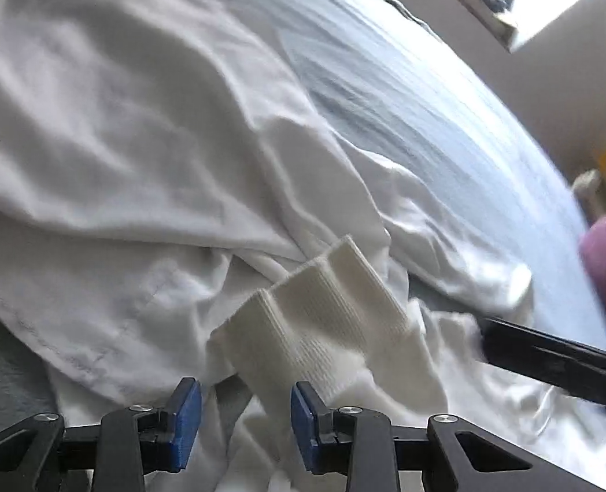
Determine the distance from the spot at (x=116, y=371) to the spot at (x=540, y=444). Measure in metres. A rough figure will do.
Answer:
0.37 m
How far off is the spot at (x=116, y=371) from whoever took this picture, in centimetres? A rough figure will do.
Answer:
15 cm
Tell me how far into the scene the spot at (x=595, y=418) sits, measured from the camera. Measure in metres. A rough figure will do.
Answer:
0.45 m
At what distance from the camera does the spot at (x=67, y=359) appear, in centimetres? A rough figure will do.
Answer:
14 cm
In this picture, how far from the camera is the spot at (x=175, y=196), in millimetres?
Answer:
190 mm
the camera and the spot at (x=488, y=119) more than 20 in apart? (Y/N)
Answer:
Y
